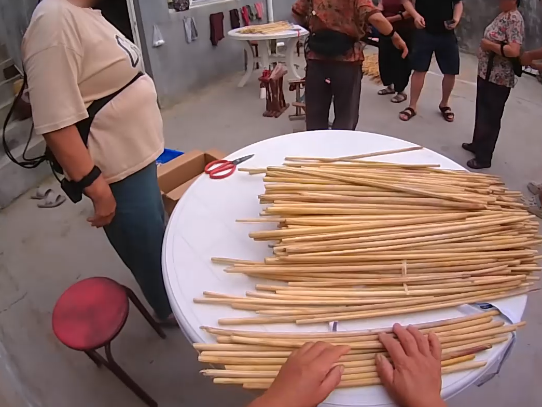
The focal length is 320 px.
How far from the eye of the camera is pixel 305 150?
97.7 cm

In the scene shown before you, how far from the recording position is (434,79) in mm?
2779

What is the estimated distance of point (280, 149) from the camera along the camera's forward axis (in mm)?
987

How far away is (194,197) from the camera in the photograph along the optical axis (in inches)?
32.65

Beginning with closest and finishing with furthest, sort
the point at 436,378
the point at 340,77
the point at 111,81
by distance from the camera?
1. the point at 436,378
2. the point at 111,81
3. the point at 340,77

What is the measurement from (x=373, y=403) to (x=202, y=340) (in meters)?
0.30

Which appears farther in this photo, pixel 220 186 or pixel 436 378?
pixel 220 186

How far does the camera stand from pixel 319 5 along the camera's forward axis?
1497 mm

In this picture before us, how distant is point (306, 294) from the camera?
56.0cm

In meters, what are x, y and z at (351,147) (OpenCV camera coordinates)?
(0.258, -0.178, 0.988)

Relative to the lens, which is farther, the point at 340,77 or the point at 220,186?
the point at 340,77

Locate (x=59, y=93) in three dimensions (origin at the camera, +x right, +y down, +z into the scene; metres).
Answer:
(-0.463, -0.241, 0.560)

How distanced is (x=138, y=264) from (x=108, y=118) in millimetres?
519

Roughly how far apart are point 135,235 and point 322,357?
755 mm

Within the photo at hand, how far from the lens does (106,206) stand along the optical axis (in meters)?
0.78

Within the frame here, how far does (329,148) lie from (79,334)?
956 mm

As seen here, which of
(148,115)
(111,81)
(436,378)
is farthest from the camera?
(148,115)

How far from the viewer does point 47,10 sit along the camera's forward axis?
50.2 centimetres

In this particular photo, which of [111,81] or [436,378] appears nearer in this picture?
[436,378]

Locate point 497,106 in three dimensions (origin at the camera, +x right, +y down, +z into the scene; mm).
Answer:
(1755, -726, 1925)

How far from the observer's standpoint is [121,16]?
2.41 m

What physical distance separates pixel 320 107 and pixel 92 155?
1.56m

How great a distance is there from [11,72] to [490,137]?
416.5 cm
